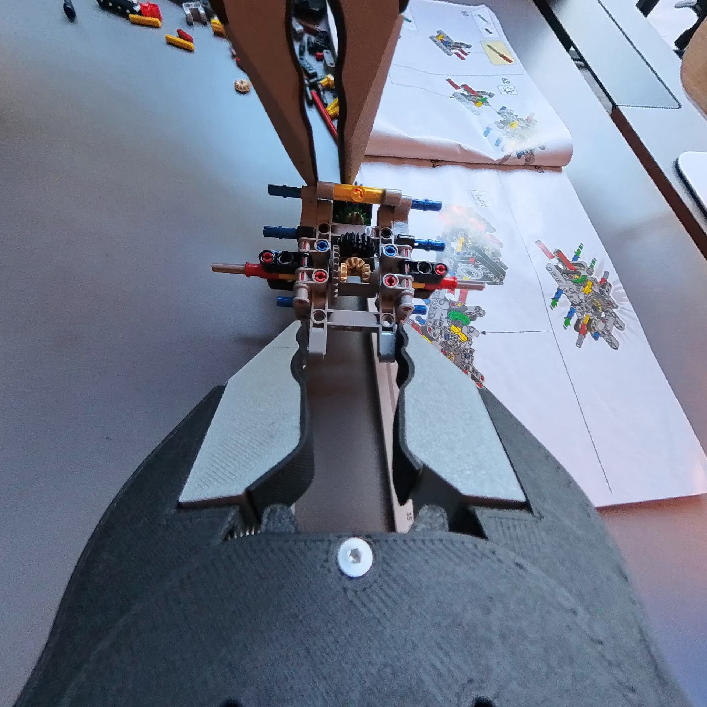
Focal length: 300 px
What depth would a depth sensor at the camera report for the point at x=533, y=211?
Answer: roughly 23.6 cm
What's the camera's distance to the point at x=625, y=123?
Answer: roughly 31.5 cm
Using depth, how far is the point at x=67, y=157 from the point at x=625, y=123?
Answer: roughly 50.7 cm
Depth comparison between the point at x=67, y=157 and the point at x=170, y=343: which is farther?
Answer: the point at x=67, y=157
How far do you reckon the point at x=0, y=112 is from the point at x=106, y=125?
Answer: roughly 6.5 cm
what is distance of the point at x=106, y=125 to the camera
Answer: roughly 21.2 cm
